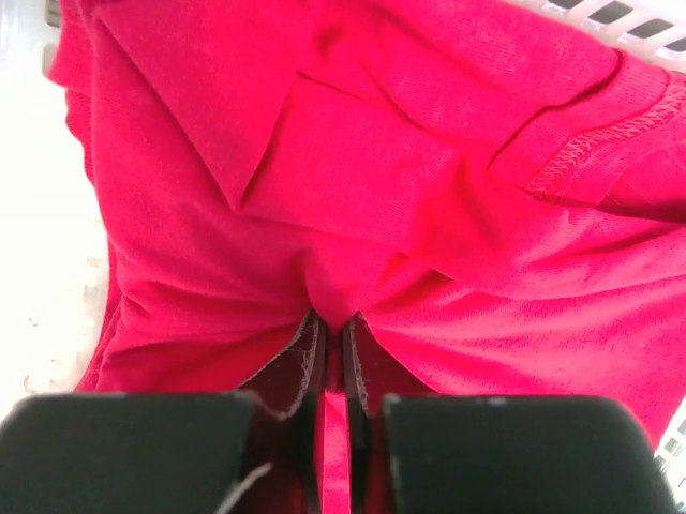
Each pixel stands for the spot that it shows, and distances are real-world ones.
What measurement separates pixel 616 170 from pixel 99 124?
144mm

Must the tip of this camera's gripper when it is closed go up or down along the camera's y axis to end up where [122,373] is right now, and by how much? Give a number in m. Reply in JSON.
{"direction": "down", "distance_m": 0.019}

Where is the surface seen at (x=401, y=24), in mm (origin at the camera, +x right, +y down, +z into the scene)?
(14, -56, 99)

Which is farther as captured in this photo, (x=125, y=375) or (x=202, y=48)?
(x=125, y=375)

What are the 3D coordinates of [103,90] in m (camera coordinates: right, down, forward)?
(-0.059, -0.042, 0.103)

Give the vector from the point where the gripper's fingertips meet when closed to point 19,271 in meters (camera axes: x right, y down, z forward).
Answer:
(-0.120, -0.016, 0.008)

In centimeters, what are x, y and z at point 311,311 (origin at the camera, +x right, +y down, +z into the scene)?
(-0.9, 1.7, 13.1)

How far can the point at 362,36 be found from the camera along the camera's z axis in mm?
102

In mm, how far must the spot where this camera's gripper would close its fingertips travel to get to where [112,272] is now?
82

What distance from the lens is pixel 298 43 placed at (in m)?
0.098

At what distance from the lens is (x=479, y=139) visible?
0.117m

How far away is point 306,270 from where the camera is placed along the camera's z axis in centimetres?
12.1

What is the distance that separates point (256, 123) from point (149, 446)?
0.084 meters

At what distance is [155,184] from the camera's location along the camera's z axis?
0.111m

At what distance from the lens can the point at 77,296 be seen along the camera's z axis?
0.163 meters

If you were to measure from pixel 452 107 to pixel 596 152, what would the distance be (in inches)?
1.73

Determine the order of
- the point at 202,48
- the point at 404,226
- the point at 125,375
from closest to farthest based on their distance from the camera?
the point at 202,48
the point at 404,226
the point at 125,375

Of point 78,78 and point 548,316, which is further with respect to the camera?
point 548,316

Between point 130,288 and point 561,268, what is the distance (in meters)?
0.132

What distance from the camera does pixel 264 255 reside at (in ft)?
0.392

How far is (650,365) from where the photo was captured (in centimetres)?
16.0

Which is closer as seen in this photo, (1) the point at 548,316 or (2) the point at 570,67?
(2) the point at 570,67

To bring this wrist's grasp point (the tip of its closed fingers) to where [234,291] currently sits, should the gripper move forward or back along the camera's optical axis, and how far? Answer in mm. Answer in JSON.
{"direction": "back", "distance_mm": 22}

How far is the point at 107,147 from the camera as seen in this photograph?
10.8 centimetres

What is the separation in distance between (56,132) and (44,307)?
0.069 m

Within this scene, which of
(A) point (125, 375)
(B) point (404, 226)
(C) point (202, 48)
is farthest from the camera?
(A) point (125, 375)

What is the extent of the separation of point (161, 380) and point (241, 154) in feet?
0.278
